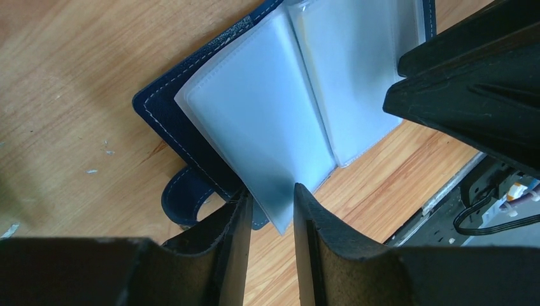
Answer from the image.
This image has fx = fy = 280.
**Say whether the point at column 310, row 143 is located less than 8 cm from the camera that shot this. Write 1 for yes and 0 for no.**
0

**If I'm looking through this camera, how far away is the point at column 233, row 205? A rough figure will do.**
It's 11 cm away.

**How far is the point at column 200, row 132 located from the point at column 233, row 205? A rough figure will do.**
approx 4 cm

